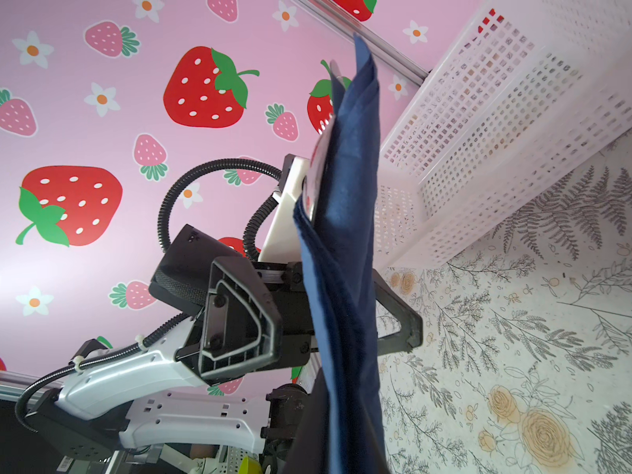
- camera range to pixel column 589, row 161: 25 centimetres
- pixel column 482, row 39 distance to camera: 35 centimetres
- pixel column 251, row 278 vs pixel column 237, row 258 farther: pixel column 237, row 258
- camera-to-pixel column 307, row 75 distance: 68 centimetres
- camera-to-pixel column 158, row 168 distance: 64 centimetres
